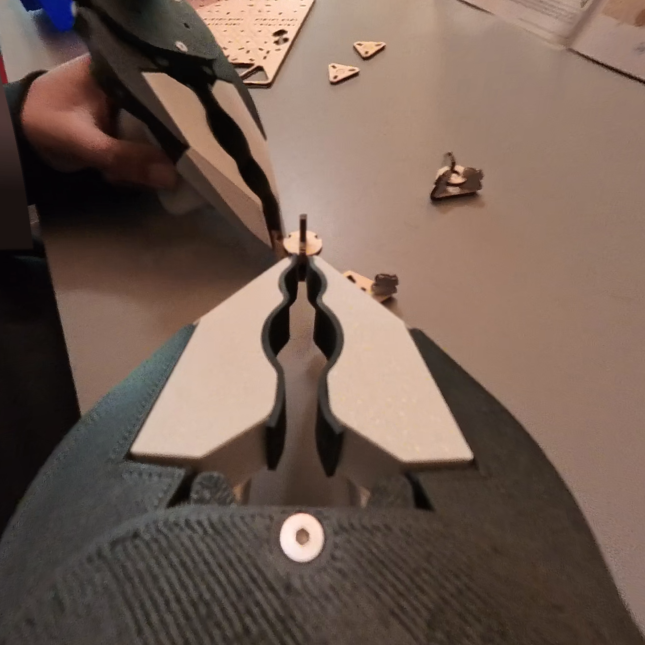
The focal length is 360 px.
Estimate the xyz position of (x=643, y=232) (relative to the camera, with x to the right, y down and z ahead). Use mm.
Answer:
(180, -53, 208)

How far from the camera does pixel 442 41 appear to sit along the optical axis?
1.041 feet

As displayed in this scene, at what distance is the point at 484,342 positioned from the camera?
0.18 metres

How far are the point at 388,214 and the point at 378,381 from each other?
0.17m

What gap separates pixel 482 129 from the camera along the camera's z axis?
257mm

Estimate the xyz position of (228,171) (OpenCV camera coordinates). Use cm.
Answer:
(-4.8, -7.8, 17.5)

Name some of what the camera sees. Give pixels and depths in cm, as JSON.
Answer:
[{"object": "thin upright peg", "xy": [302, 227], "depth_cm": 15.0}]

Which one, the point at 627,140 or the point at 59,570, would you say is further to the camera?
the point at 627,140

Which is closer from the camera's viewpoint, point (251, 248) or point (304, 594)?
point (304, 594)

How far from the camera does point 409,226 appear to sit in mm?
219

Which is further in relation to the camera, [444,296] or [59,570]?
[444,296]

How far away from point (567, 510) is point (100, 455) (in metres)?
0.08

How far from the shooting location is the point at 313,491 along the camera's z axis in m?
0.16

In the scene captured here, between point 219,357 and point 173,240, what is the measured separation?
168 millimetres

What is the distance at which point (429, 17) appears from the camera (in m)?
0.34

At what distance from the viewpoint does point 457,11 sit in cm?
34.3

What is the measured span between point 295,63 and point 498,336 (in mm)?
306

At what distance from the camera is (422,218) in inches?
8.73
